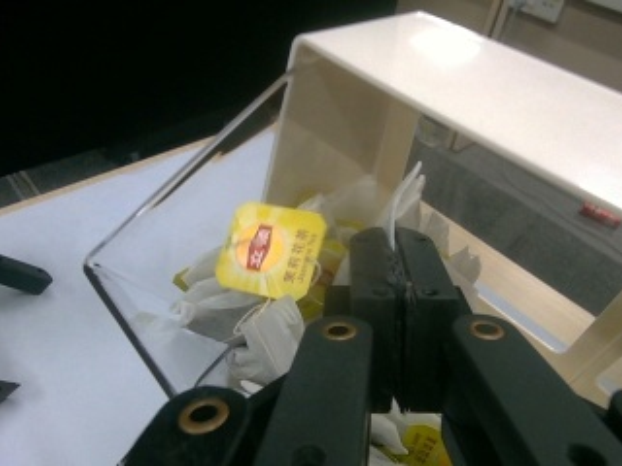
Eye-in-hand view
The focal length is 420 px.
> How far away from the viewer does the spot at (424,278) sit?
~8.3 centimetres
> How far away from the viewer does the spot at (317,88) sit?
~14.9 centimetres
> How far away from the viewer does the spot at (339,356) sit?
~6.3 centimetres
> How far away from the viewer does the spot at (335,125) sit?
~16.4 centimetres
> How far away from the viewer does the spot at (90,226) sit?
~41.6 centimetres
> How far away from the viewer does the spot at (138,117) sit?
~128.7 centimetres
